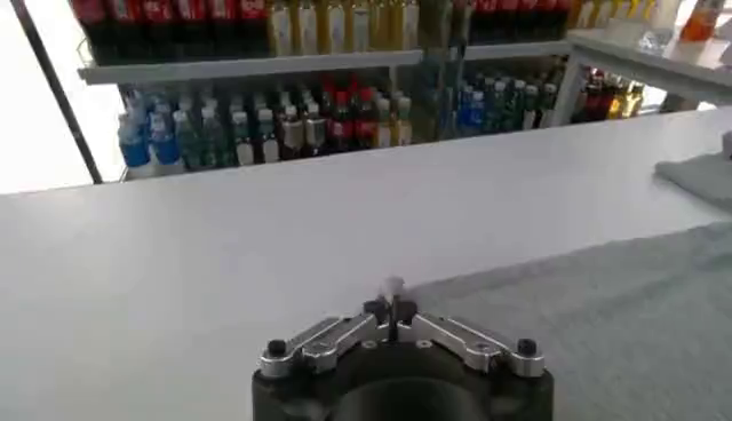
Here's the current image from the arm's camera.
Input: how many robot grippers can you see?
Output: one
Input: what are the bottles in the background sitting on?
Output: the bottles are sitting on white shelves behind the table.
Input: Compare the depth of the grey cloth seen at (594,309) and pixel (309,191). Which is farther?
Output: Pixel (309,191) is the farther one.
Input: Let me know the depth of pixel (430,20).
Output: The camera is 105.4 cm from pixel (430,20).
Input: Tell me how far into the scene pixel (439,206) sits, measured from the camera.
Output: The camera is 31.6 cm from pixel (439,206).
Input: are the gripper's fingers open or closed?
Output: closed
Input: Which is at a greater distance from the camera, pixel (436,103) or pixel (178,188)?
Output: That would be pixel (436,103).
